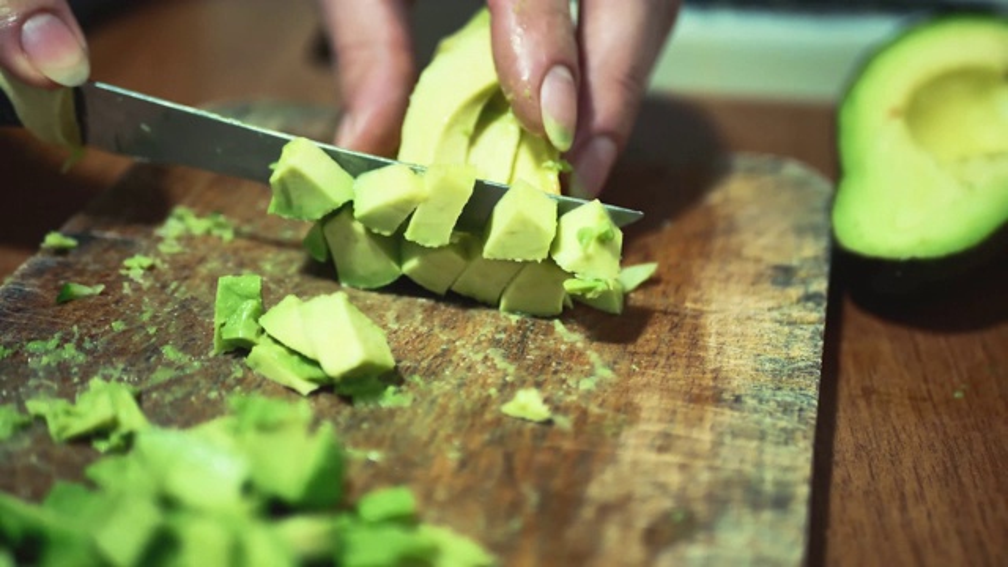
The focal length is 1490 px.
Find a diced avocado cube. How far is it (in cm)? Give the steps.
Location: (296, 465)
Edges: (241, 443), (342, 482)
Span in the image = √((342 − 241)² + (482 − 443)²) = 108 px
True span ≈ 1.9 cm
Depth = focal length × true span ÷ span in the image = 1490 × 1.9 ÷ 108 = 26.2 cm
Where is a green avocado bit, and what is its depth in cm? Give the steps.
Location: (93, 415)
Edges: (29, 411), (145, 418)
Span in the image = √((145 − 29)² + (418 − 411)²) = 116 px
True span ≈ 2.2 cm
Depth = focal length × true span ÷ span in the image = 1490 × 2.2 ÷ 116 = 28.3 cm
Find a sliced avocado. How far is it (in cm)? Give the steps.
Location: (451, 96)
Edges: (421, 164), (487, 11)
Span in the image = √((487 − 421)² + (164 − 11)²) = 167 px
True span ≈ 3.7 cm
Depth = focal length × true span ÷ span in the image = 1490 × 3.7 ÷ 167 = 33.0 cm
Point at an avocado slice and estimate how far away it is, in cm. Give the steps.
Location: (307, 183)
Edges: (274, 166), (348, 200)
Span in the image = √((348 − 274)² + (200 − 166)²) = 81 px
True span ≈ 1.7 cm
Depth = focal length × true span ÷ span in the image = 1490 × 1.7 ÷ 81 = 31.3 cm
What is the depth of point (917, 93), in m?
0.363
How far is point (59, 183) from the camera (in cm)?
37.9
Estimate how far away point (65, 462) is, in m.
0.273
